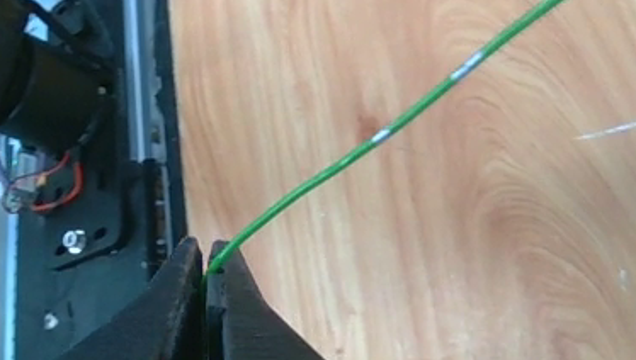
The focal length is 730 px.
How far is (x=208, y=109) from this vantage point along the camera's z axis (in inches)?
16.10

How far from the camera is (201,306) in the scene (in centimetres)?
10.8

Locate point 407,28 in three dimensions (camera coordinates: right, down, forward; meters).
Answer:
(0.041, -0.072, 0.350)

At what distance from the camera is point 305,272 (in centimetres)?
34.5

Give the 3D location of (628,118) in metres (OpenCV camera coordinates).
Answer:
(0.114, -0.023, 0.284)

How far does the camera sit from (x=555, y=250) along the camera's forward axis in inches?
11.28

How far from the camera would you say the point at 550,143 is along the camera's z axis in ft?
0.978

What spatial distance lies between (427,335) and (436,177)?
67 mm

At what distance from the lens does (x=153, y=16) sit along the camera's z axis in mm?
460

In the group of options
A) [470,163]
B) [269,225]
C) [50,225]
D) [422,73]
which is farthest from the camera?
[50,225]

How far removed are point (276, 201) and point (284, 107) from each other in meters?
0.049

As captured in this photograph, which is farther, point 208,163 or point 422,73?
point 208,163

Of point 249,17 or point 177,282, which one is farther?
point 249,17

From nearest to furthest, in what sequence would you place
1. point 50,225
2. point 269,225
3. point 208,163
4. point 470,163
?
point 470,163
point 269,225
point 208,163
point 50,225

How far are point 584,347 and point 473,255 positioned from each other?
0.175ft

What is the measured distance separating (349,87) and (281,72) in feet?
0.150

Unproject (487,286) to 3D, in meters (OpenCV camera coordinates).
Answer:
(0.065, 0.041, 0.297)

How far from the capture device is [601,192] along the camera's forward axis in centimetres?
28.3

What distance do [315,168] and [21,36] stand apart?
0.179m

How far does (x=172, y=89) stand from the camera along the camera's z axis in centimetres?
43.2

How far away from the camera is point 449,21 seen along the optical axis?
337mm

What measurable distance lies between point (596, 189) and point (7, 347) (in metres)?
0.356
